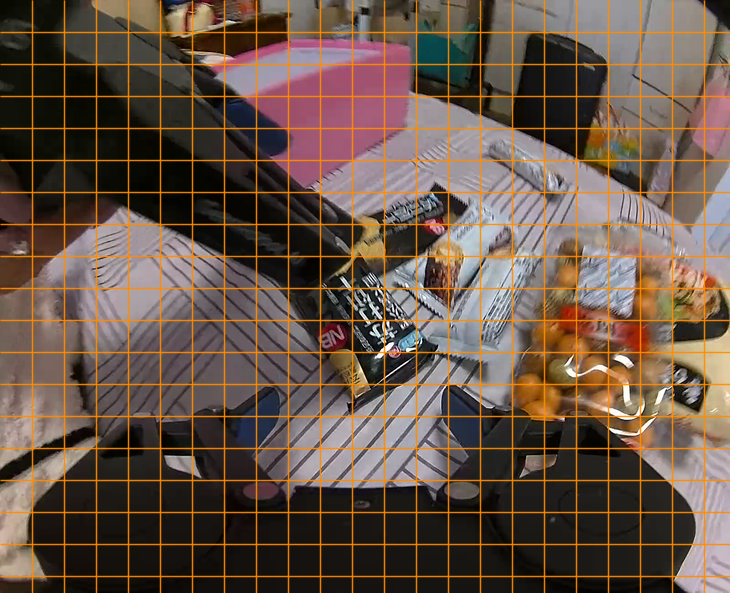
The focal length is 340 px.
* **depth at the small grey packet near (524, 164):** 30.4cm
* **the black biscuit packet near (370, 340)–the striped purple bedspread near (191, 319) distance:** 12.9cm
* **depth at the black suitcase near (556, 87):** 99.2cm
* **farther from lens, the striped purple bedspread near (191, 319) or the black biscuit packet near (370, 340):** The striped purple bedspread
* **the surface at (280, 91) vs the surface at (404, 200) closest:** The surface at (280, 91)
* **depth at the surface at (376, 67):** 27.8cm
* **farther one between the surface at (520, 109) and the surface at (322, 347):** The surface at (520, 109)
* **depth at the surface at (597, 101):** 94.5cm
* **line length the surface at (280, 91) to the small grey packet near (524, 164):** 25.2cm
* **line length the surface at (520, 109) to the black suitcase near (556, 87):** 21.6cm
